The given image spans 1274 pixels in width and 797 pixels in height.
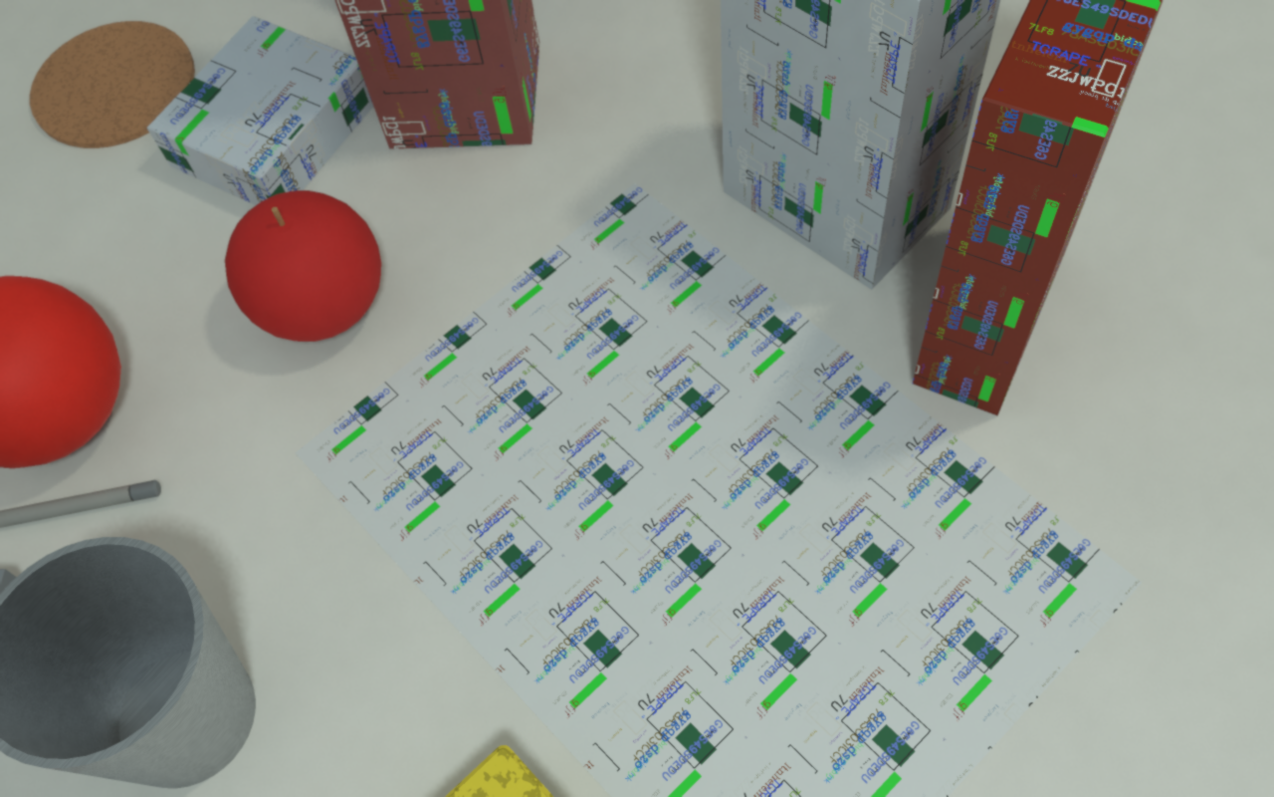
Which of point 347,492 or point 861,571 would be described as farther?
point 347,492

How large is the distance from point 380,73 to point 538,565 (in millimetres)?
249

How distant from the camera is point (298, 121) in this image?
0.61 m

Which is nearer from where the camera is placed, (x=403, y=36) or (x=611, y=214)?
(x=403, y=36)

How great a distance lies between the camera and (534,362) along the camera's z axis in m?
0.57

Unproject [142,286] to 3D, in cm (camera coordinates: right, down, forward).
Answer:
(-24.2, -5.5, 60.6)

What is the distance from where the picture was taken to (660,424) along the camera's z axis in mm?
548

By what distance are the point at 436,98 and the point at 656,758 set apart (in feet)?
1.08

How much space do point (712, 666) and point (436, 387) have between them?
181 mm

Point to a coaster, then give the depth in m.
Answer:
[109,84], 0.670 m

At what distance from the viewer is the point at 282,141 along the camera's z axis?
1.983ft

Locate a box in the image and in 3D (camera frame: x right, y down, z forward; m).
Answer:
[263,113], at (-0.186, -0.142, 0.615)

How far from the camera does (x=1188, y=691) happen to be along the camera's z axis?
475 mm

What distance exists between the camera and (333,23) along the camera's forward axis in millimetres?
686

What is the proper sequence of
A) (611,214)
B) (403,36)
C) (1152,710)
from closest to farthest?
(1152,710)
(403,36)
(611,214)

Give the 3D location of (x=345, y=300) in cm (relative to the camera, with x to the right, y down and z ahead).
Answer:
(-12.9, -4.3, 54.7)

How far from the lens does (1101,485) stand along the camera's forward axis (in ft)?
1.70

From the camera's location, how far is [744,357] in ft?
1.84
